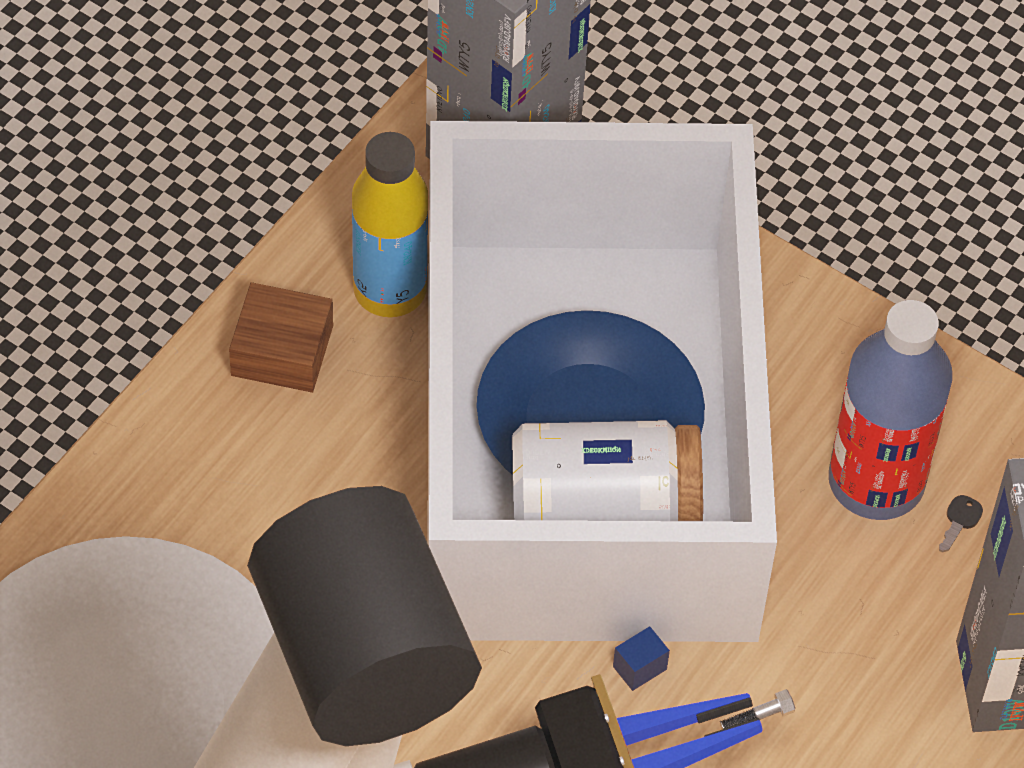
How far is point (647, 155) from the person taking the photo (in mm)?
2175

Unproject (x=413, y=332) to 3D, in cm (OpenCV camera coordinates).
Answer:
(-6.3, -3.3, 222.4)

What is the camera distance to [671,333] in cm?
222.6

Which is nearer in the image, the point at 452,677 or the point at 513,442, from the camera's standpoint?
the point at 452,677

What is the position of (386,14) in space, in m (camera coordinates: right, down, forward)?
(-0.125, -0.368, 3.485)

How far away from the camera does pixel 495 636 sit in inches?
82.75

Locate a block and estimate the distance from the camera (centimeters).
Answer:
(281, 337), 218.1 centimeters

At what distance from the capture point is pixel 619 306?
7.337 feet

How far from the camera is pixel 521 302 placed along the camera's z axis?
7.335 ft

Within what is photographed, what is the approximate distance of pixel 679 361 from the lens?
7.201ft

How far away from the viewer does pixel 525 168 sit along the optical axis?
2.19 m

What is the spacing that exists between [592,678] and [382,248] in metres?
0.34

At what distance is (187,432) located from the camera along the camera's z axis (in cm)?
217.9

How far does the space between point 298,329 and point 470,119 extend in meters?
0.18

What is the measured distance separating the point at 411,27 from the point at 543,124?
1330 mm

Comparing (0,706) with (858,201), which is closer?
(0,706)

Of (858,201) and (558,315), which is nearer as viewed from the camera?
(558,315)

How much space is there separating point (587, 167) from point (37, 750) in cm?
49.7
